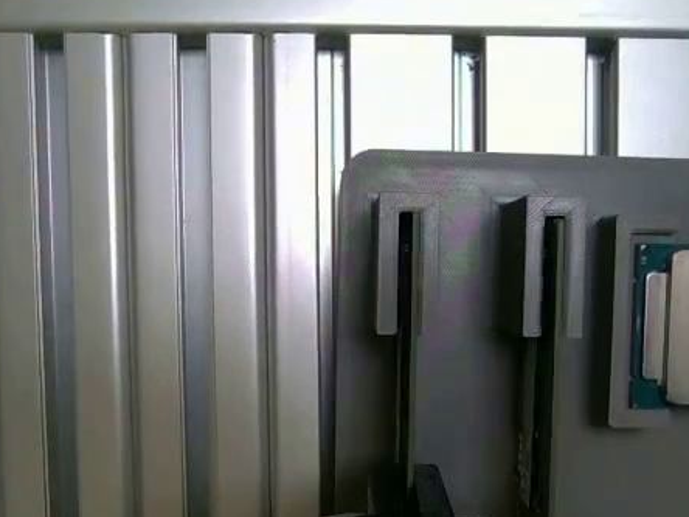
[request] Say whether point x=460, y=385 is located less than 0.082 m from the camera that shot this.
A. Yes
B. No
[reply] B
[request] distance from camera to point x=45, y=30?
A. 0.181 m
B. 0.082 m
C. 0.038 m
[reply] A
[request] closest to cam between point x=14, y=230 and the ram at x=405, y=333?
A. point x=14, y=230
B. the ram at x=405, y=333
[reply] B
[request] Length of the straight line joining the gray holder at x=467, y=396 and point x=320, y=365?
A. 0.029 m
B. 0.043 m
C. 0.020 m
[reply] B
